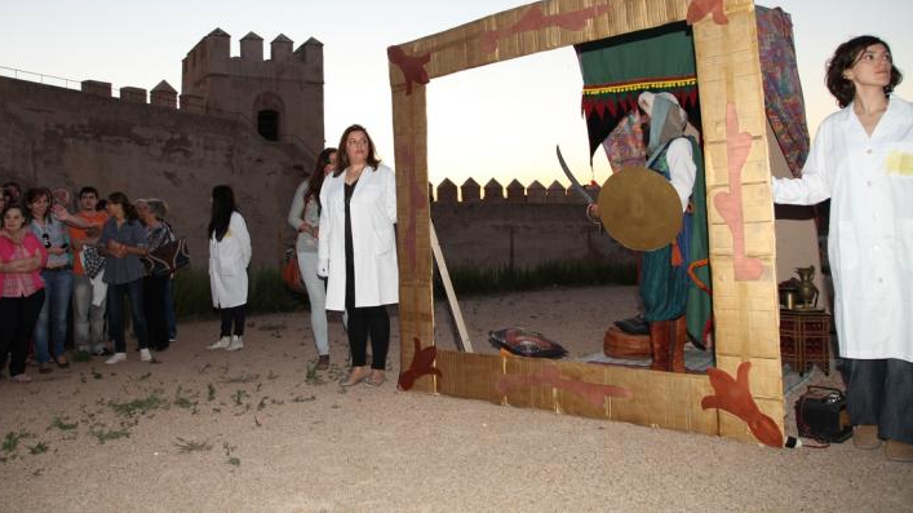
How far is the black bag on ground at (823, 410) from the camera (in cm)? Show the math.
Opposite edges: (823, 385), (823, 443)
True span: about 29.3 cm
Span in the image = 443 - 385 = 58 px
Focal length: about 730 px
Depth = focal length * true span / span in the image = 730 * 29.3 / 58 = 368.8 cm
